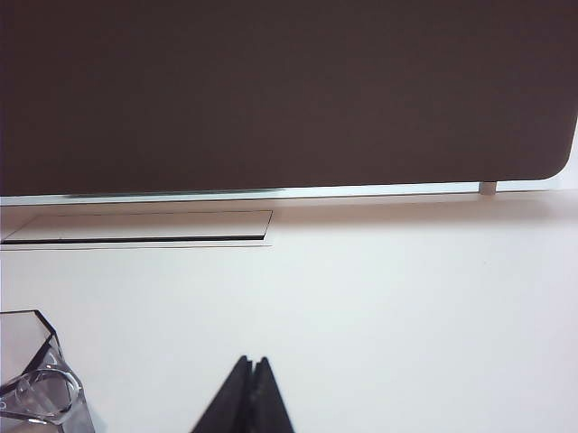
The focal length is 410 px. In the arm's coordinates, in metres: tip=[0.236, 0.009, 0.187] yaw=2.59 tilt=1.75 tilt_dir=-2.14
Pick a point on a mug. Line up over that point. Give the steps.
Mug: pixel (36, 383)
Where the gripper would land: below the picture
Error right in the picture ≈ -0.123 m
Error up in the picture ≈ 0.080 m
Picture right, in the arm's axes = (cos(yaw), sin(yaw)) = (cos(2.59), sin(2.59)) = (-0.852, 0.524)
Picture up, in the arm's axes = (-sin(yaw), cos(yaw)) = (-0.524, -0.852)
Move = error right × picture right + error up × picture up = -0.123 × (-0.852, 0.524) + 0.080 × (-0.524, -0.852) = (0.063, -0.133) m
Target = tip + move = (0.236, 0.009) + (0.063, -0.133) = (0.299, -0.124) m
Length of the move = √(0.063² + (-0.133)²) = 0.147 m
Lined up to begin with (within 0.02 m)? 0.147 ≥ 0.02, so no
